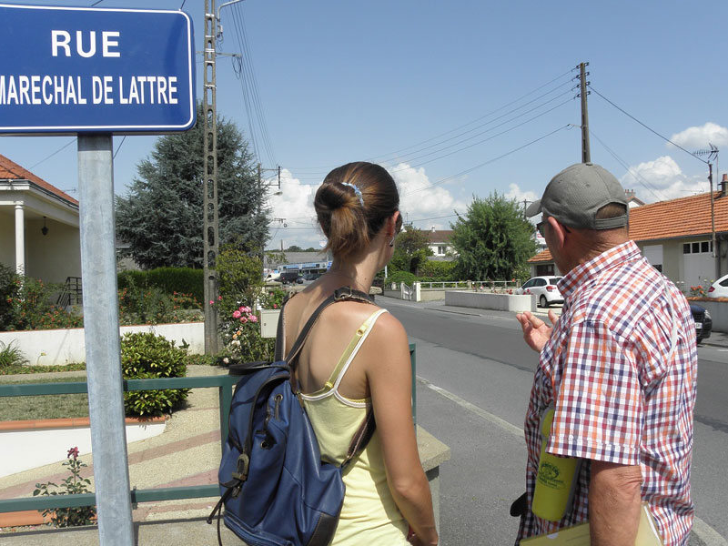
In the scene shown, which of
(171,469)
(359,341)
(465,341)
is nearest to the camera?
(359,341)

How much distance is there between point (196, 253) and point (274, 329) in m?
20.1

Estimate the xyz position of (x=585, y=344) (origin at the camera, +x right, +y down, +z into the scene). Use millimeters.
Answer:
(538, 174, 1499)

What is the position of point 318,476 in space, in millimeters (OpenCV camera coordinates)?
(-117, 516, 1575)

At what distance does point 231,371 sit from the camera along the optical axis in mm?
1919

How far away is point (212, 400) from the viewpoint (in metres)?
9.25

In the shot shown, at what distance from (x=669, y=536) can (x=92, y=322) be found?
70.8 inches

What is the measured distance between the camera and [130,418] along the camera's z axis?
25.7 feet

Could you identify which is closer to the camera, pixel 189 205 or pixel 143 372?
pixel 143 372

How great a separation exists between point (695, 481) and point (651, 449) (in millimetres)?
4270

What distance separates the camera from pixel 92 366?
6.56 feet

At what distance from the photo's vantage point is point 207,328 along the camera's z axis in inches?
555

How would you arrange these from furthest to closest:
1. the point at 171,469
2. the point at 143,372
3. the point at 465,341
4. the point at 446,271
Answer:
the point at 446,271 → the point at 465,341 → the point at 143,372 → the point at 171,469

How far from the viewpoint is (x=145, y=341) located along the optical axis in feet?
29.7

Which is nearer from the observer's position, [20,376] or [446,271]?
[20,376]

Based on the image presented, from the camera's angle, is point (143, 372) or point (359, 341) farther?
point (143, 372)

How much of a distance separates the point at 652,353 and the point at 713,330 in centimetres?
1819

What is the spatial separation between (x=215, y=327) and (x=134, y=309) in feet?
9.07

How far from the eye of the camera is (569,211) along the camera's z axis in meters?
1.73

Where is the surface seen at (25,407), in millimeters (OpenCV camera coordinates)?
(-4547, 1806, 8397)

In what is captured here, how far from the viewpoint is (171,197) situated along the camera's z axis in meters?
27.2

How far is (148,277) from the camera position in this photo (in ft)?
70.1

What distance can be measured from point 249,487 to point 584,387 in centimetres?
86
